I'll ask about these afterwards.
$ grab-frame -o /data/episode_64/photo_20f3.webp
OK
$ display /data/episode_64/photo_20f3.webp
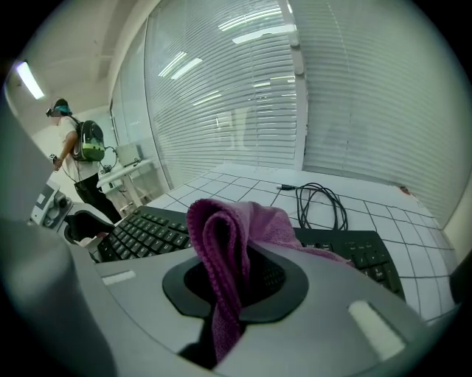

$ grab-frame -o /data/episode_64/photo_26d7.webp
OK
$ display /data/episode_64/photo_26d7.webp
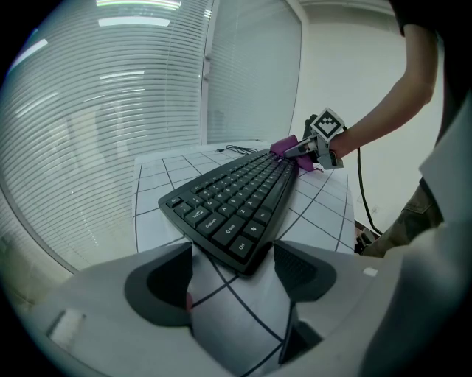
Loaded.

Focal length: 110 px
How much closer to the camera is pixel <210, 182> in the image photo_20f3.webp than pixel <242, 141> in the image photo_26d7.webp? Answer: 13in
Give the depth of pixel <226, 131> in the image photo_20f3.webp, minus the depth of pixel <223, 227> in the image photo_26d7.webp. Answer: 14in
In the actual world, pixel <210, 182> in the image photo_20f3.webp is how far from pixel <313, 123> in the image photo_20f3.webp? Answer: 15in
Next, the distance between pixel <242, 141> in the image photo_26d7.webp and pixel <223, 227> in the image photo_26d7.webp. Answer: 25in
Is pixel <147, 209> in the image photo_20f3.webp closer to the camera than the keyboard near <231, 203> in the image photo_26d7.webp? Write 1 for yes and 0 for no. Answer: 0
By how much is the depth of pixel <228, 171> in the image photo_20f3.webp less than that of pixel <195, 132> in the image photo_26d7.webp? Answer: 4in
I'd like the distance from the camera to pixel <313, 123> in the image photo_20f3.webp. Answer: 12in
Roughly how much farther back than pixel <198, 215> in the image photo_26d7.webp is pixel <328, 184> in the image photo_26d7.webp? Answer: 6in
